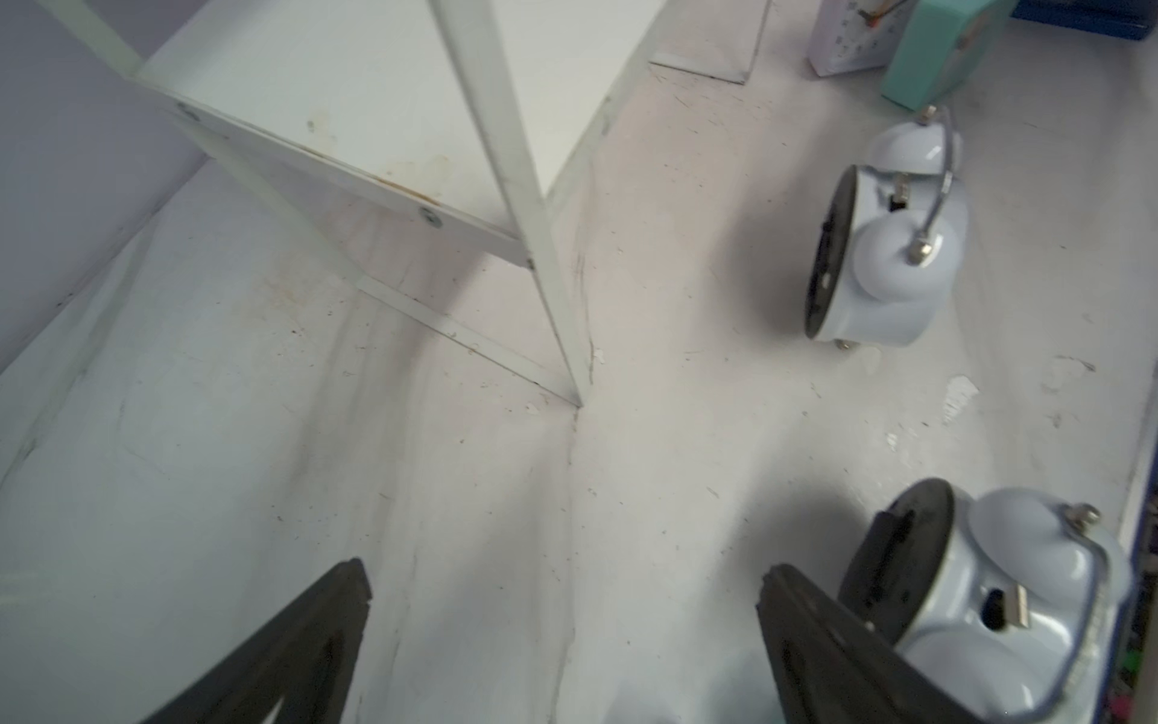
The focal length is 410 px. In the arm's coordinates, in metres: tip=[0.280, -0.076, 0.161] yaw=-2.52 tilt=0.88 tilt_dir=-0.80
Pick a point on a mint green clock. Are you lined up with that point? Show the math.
Mint green clock: at (950, 31)
Going straight down, the gripper lands at: (617, 559)
Offset right in the image: about 0.226 m
Offset up in the image: about 0.285 m
Image right, in the arm's axes = (cos(yaw), sin(yaw)) = (cos(-2.52), sin(-2.52)) = (-0.813, -0.582)
Image up, in the arm's axes = (-sin(yaw), cos(yaw)) = (0.582, -0.813)
Move = offset right * image right + offset up * image up = 0.226 * (-0.813, -0.582) + 0.285 * (0.582, -0.813) = (-0.018, -0.363) m
Target = tip + move = (0.280, -0.076) + (-0.018, -0.363) = (0.262, -0.439) m
Length of the move = sqrt((-0.018)^2 + (-0.363)^2) = 0.363 m
Lined up (within 0.02 m)? 0.363 >= 0.02, so no
